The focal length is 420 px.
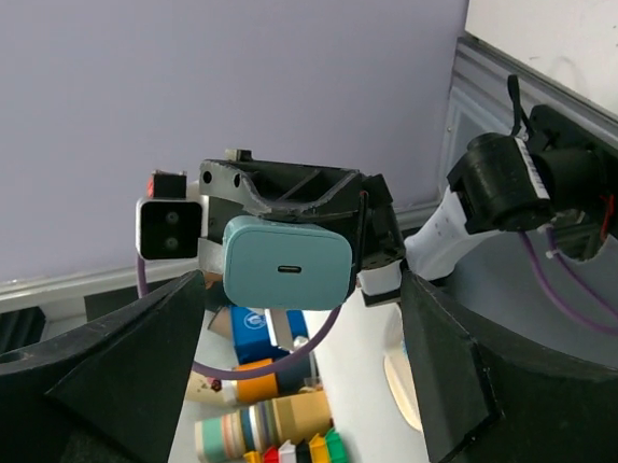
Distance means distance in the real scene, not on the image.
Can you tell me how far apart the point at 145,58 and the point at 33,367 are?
0.548 meters

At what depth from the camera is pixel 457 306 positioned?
0.353ft

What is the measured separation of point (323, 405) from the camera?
2.339 metres

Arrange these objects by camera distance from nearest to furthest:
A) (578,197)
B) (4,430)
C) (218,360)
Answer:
(4,430) < (578,197) < (218,360)

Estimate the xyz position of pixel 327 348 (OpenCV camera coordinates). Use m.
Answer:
(0.107, 0.657, 2.387)

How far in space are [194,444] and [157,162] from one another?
218.9cm

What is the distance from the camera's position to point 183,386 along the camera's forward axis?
0.125 metres

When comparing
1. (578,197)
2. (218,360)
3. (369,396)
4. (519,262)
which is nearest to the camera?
(578,197)

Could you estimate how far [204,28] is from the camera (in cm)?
52.6

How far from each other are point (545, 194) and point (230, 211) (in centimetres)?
26.6

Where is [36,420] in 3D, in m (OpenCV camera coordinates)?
(-0.040, 0.027, 0.062)

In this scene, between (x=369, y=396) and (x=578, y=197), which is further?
(x=369, y=396)

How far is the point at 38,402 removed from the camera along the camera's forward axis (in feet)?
0.203

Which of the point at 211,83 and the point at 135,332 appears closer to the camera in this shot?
the point at 135,332

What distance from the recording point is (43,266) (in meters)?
0.693

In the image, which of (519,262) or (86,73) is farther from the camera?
(519,262)

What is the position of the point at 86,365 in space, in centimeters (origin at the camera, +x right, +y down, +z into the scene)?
(-3.9, 2.3, 7.4)

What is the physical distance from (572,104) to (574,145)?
0.148 ft

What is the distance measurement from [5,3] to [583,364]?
617 mm

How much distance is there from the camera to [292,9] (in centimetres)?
53.3

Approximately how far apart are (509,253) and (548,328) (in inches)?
4.36

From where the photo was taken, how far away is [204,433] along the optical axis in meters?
2.221

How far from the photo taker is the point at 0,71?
0.507m
